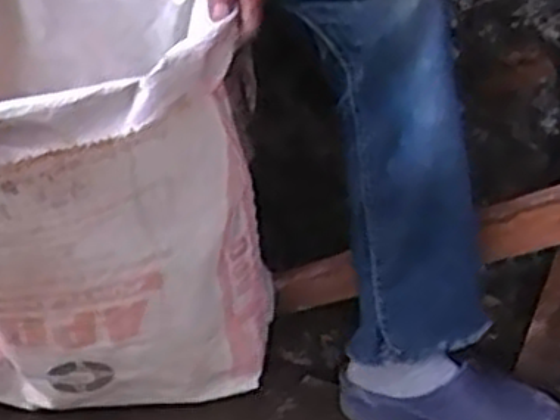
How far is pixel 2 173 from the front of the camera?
779 mm

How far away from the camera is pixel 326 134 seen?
1.261m

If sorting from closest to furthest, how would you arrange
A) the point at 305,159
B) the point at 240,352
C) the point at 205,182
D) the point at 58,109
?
the point at 58,109, the point at 205,182, the point at 240,352, the point at 305,159

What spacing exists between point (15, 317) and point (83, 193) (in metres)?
0.148

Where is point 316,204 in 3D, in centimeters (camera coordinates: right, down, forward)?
(4.8, -0.8, 132.4)

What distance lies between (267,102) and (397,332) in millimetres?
425

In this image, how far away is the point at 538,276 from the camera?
1.207 m

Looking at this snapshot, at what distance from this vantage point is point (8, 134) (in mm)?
744

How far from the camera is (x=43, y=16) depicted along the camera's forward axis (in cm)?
93.6

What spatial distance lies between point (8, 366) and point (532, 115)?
65.4 centimetres

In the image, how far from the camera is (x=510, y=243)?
1063 mm

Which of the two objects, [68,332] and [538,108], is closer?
[68,332]

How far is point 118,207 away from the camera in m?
0.855

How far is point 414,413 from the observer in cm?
101.1

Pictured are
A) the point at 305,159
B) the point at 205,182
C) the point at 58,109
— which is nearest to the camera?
the point at 58,109

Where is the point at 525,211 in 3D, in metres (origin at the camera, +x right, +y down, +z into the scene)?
(0.257, 0.002, 1.045)

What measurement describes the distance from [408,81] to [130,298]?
1.083 feet

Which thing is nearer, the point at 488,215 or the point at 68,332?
the point at 68,332

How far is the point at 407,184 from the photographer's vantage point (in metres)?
0.984

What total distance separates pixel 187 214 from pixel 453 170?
0.879 ft

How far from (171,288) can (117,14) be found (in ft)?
0.889

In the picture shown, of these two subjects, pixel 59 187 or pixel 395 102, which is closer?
pixel 59 187

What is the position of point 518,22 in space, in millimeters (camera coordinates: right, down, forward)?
(272, -214, 1143)
